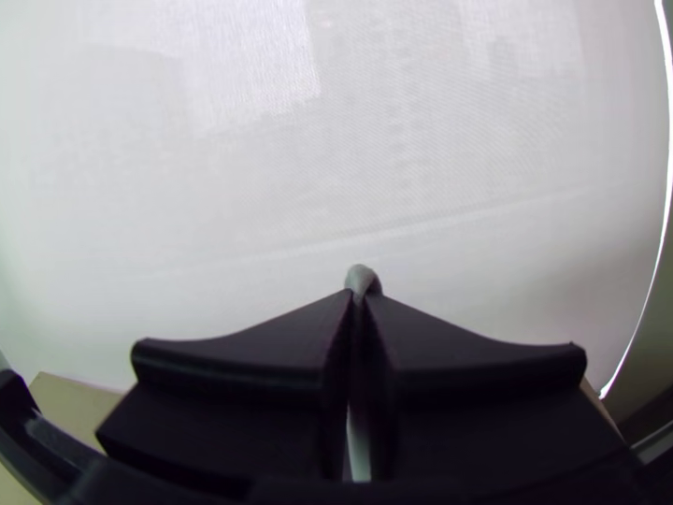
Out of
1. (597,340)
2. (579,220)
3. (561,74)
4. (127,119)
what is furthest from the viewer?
(597,340)

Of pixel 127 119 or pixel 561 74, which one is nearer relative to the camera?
pixel 561 74

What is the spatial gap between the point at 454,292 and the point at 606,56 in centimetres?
38.2

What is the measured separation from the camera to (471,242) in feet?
1.171

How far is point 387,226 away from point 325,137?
0.118 m

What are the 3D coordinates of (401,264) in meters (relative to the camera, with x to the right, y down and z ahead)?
(0.075, 0.014, 0.370)

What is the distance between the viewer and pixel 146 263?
15.22 inches

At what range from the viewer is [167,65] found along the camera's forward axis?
27.6cm

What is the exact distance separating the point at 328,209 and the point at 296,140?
0.082m

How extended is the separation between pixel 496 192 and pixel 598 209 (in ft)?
0.594

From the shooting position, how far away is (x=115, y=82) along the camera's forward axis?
0.281m

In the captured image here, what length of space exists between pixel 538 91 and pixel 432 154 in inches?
6.04

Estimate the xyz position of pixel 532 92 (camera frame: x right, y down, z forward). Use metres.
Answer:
(0.218, -0.174, 0.276)

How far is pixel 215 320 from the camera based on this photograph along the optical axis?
1.371 ft

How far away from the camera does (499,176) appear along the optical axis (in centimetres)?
32.1

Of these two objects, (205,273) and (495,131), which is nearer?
(495,131)

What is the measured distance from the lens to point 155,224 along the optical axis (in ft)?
1.186

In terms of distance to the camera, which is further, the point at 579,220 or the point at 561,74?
the point at 579,220

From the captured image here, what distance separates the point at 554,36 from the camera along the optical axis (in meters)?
0.242

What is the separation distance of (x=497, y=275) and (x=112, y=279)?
0.548 m

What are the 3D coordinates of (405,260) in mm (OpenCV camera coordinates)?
(79, 10, 368)

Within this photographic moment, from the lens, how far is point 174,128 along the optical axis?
309 millimetres

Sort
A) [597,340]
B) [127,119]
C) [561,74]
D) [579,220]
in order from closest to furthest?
[561,74] < [127,119] < [579,220] < [597,340]
